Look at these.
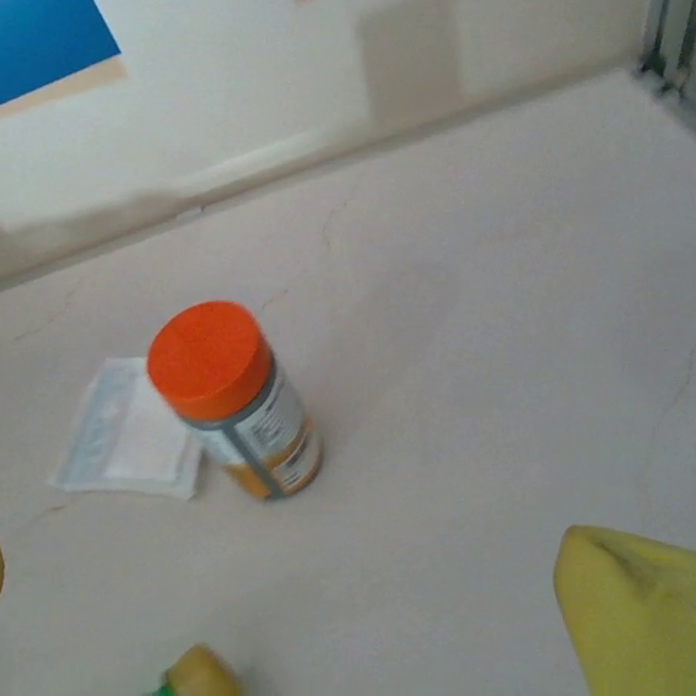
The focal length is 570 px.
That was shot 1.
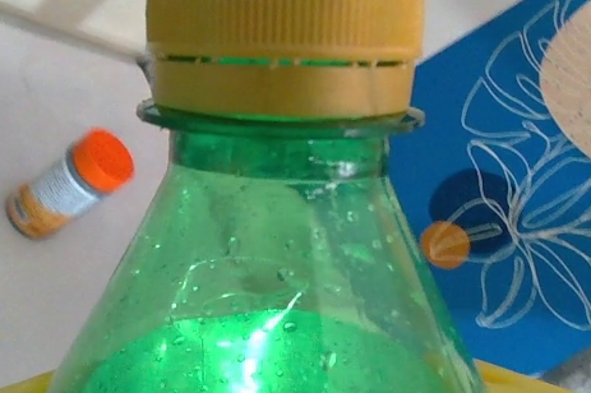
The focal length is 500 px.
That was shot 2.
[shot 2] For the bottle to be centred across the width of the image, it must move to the right.
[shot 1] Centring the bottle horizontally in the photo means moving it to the right.
